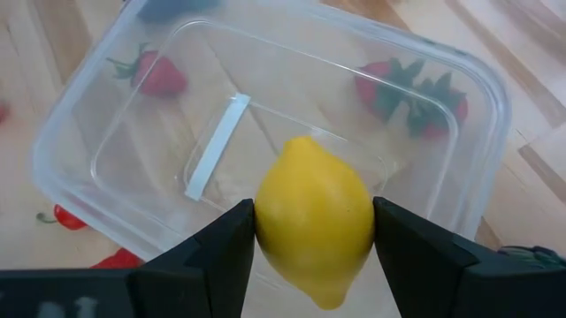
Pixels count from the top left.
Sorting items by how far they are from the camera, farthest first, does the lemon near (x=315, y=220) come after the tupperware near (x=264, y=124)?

Yes.

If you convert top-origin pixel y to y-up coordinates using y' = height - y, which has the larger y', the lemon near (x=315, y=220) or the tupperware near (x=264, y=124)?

The tupperware.

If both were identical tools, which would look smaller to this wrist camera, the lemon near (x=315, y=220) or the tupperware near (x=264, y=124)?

The tupperware.

